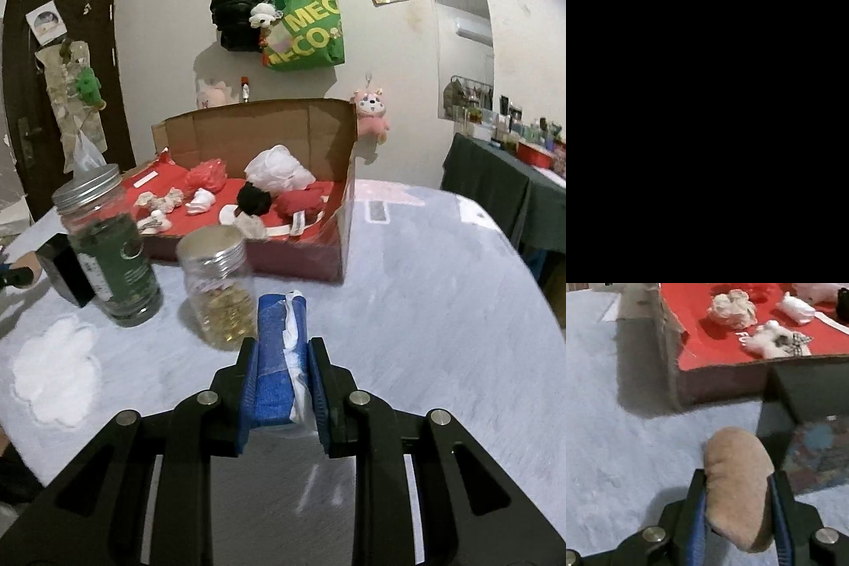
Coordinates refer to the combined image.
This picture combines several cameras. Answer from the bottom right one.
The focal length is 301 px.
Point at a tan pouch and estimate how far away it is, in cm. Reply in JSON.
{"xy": [738, 487], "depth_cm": 10.1}
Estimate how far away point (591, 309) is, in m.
0.32
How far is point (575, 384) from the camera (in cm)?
22.0
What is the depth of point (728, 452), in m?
0.11
